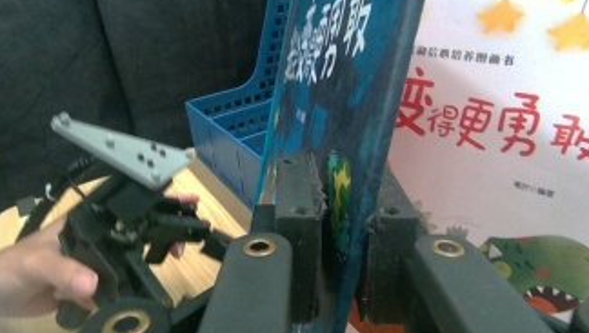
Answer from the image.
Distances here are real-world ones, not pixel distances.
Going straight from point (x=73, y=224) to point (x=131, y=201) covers 41 mm.
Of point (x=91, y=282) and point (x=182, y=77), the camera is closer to point (x=91, y=282).
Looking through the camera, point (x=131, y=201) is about 250 mm away.
